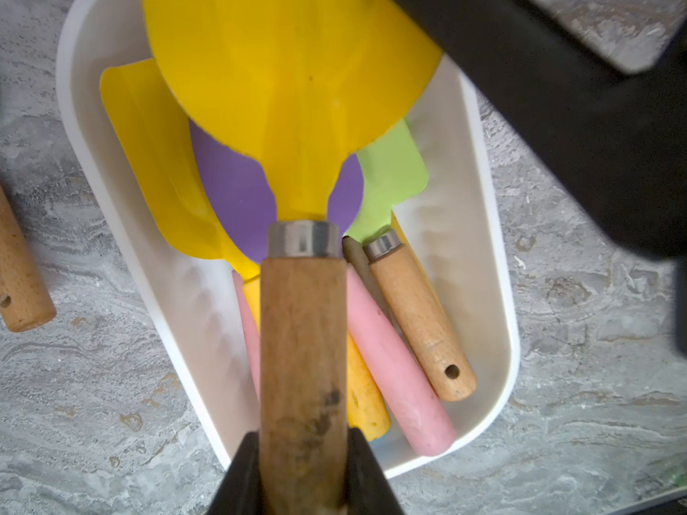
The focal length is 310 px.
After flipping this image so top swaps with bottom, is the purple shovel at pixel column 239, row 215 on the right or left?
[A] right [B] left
[B]
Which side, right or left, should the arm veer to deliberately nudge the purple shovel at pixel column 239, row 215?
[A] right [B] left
[B]
